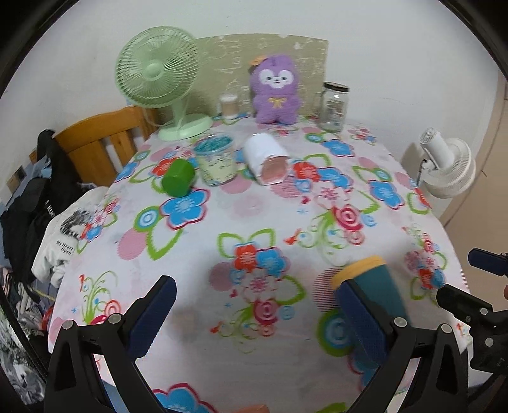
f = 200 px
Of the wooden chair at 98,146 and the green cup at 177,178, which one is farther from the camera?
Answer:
The wooden chair.
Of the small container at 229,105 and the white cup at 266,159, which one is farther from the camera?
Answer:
The small container.
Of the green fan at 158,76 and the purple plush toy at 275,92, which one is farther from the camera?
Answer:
The purple plush toy.
